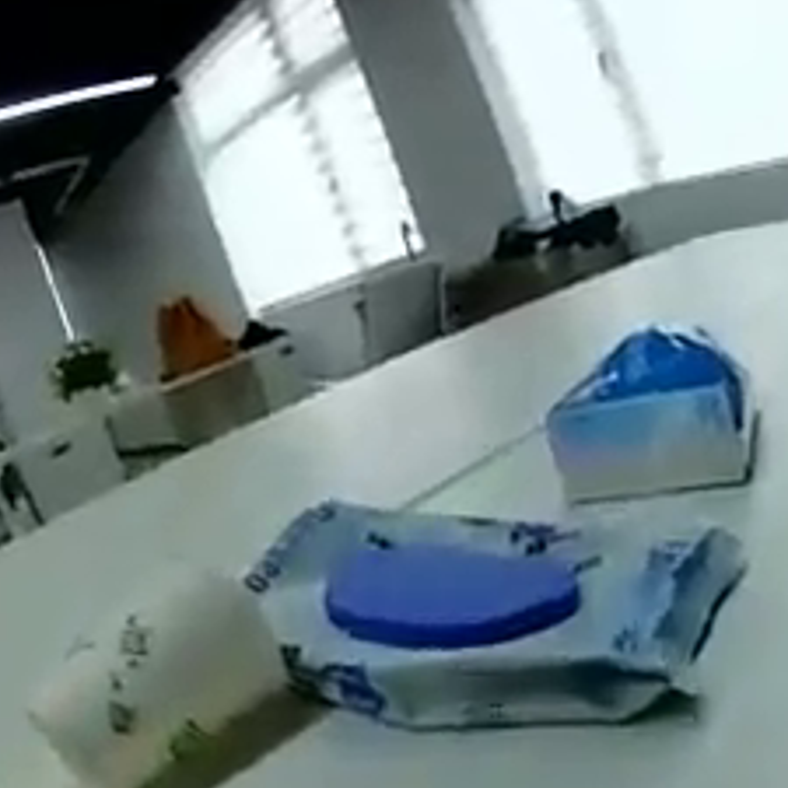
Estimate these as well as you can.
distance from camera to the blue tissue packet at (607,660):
21.0 cm
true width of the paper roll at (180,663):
5.6 cm
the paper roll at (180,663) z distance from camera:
25.2 cm
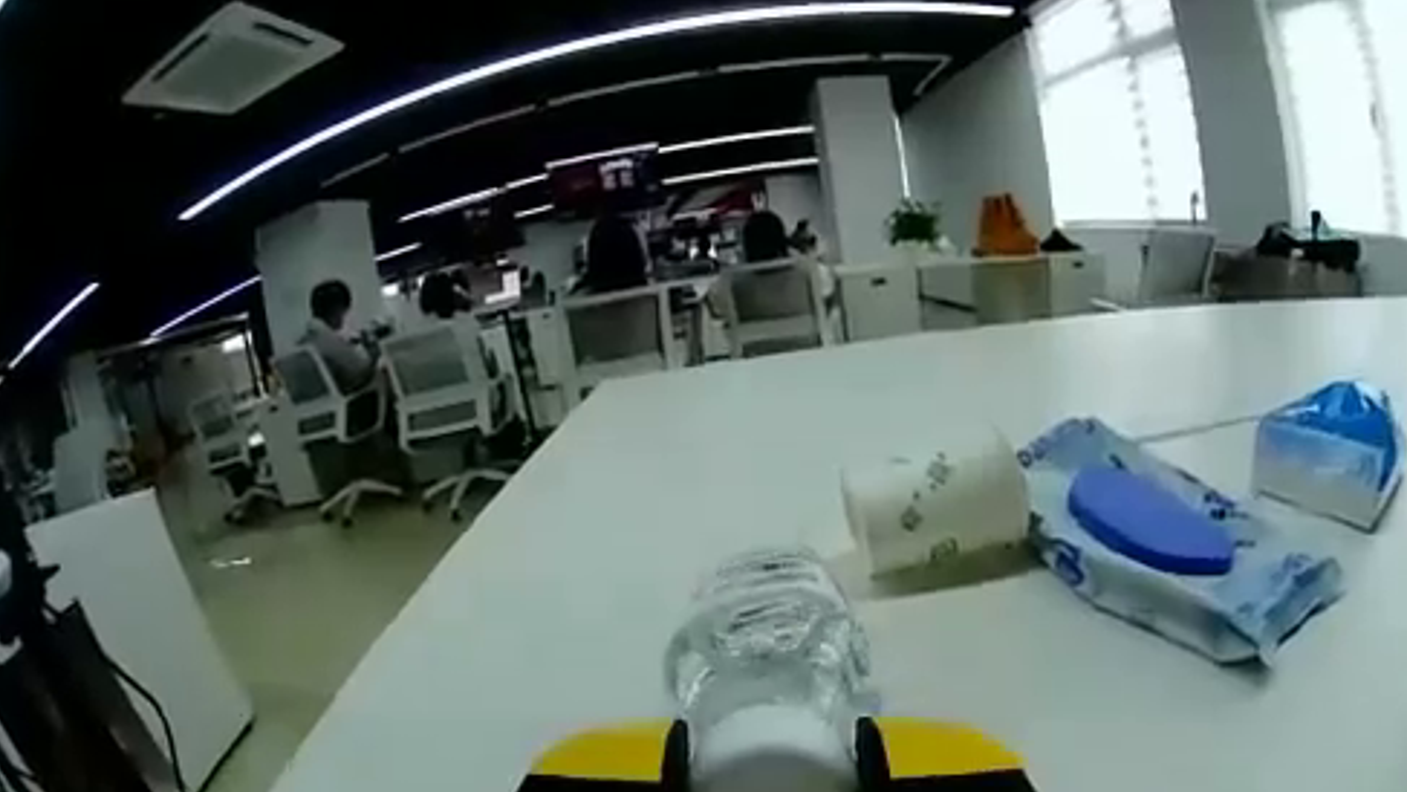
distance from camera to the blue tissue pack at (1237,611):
19.8 cm
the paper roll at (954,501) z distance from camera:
29.5 cm
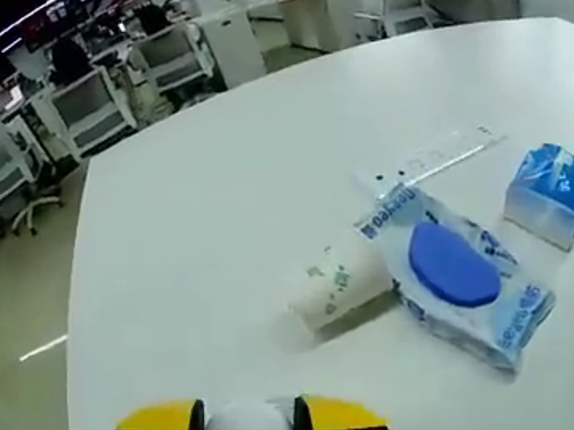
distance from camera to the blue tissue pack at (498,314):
24.8 cm
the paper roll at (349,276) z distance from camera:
28.0 cm
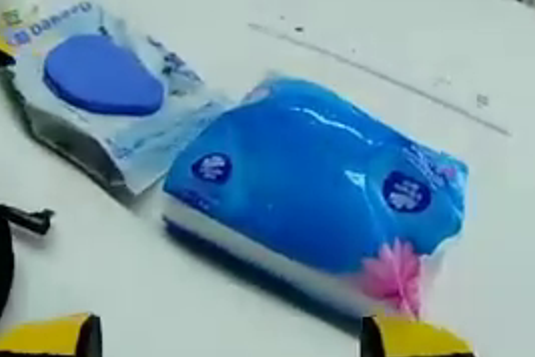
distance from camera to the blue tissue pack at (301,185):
17.0 cm
